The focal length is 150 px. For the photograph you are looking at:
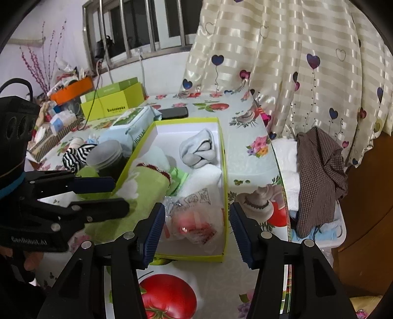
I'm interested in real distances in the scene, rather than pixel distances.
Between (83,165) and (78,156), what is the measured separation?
0.030 meters

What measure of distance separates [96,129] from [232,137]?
465 mm

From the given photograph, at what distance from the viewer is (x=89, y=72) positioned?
553 millimetres

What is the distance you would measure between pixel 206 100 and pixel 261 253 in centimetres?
55.5

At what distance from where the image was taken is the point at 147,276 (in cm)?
13.4

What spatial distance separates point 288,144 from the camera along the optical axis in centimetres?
48.3

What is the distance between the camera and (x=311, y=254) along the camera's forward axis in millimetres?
50

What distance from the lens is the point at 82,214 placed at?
8.5 centimetres

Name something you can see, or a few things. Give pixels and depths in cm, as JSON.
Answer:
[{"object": "towel", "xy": [147, 181], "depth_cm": 15.8}, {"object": "phone", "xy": [174, 113], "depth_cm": 43.3}, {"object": "brown checked shirt", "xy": [319, 176], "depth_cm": 35.7}, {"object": "lime carton", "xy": [113, 100], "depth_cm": 48.2}]

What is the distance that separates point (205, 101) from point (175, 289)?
1.780 feet

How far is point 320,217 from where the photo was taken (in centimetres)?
36.5

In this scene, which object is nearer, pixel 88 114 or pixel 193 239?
pixel 193 239

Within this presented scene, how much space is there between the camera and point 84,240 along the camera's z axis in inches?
6.42

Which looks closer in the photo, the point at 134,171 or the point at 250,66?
the point at 134,171

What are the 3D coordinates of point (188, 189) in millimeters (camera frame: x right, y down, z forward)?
(-9, 29, 192)

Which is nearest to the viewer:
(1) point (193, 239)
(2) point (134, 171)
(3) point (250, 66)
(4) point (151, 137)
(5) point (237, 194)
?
(1) point (193, 239)

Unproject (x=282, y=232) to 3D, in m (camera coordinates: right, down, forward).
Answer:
(0.106, 0.081, 0.150)

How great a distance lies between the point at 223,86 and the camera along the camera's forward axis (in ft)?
1.766
